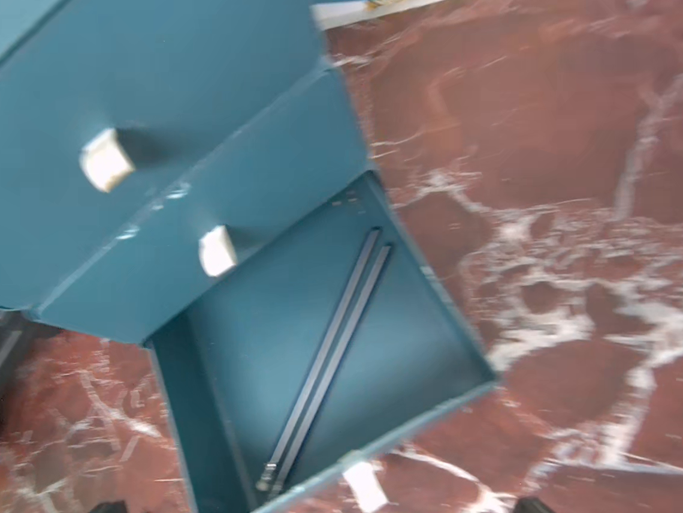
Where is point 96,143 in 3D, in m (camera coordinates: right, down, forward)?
(-0.092, -0.039, 0.150)

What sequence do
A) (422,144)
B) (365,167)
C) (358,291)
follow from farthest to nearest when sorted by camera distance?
(422,144) → (358,291) → (365,167)

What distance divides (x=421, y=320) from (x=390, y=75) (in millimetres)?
207

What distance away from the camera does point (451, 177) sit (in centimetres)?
31.5

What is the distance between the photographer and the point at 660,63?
11.69 inches

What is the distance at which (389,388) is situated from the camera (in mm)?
268

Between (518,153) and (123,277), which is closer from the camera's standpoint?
(123,277)

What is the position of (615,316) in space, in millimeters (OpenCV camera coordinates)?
(162, 34, 248)

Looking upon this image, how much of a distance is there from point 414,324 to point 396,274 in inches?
1.44

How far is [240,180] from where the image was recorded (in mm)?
201

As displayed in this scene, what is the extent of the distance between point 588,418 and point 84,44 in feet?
0.94

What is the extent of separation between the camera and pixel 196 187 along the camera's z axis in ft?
0.63

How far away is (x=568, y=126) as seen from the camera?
0.986ft

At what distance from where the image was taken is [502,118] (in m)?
0.32

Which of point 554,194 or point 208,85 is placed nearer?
point 208,85

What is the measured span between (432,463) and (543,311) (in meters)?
0.11

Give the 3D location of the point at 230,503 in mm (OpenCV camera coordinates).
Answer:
(-73, 150, 248)

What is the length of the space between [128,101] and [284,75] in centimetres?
6.2

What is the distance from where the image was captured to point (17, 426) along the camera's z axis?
363mm

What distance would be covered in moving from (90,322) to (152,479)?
15.5cm

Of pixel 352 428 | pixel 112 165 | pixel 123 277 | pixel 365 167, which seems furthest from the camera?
pixel 352 428

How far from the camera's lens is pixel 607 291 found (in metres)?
0.26
